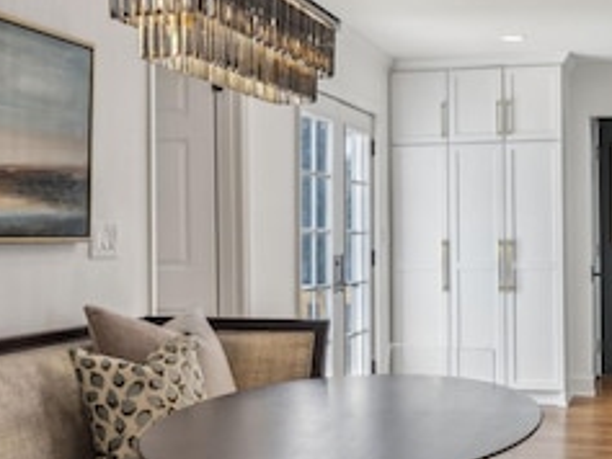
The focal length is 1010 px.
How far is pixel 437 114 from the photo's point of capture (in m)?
6.90

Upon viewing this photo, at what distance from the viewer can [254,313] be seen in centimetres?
471

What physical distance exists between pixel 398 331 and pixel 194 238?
269cm

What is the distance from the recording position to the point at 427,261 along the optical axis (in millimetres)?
6947

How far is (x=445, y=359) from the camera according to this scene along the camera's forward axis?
271 inches

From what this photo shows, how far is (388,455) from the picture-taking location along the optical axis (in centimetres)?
200

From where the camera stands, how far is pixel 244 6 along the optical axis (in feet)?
8.06

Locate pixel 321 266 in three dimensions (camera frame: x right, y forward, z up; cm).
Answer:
(10, 575, -21)

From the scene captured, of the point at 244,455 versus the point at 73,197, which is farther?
the point at 73,197

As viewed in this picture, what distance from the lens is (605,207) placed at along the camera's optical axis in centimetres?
756

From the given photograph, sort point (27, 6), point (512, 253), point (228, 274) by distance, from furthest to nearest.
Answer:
point (512, 253), point (228, 274), point (27, 6)

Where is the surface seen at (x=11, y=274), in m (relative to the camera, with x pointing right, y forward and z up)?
(-0.87, 3.11, -0.14)

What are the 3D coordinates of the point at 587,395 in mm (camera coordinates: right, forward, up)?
(1974, 6908, -1169)

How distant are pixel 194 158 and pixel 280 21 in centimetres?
208

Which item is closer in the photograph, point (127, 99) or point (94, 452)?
point (94, 452)

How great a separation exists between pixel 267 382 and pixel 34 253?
0.87m

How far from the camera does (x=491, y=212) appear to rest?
6808 mm

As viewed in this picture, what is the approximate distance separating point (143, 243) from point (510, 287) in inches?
140

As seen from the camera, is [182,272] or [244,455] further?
[182,272]

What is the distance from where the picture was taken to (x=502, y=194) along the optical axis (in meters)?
6.78

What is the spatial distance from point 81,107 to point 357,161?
320 centimetres

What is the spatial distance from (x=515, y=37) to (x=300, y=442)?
448cm

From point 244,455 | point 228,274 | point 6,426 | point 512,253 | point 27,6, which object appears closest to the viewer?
point 244,455
